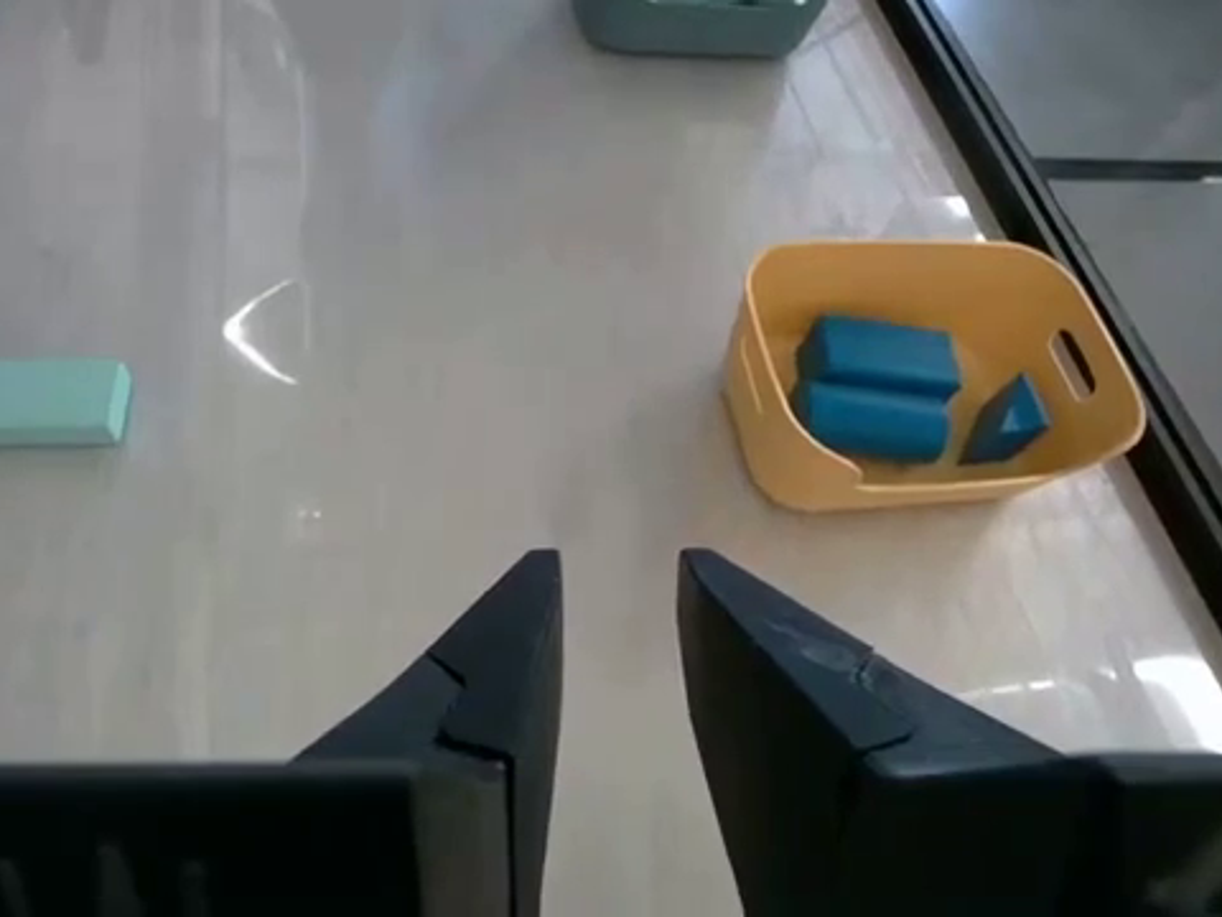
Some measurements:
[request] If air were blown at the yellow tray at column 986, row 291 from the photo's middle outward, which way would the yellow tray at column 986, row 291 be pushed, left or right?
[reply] right
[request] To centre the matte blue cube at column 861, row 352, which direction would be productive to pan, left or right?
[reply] right
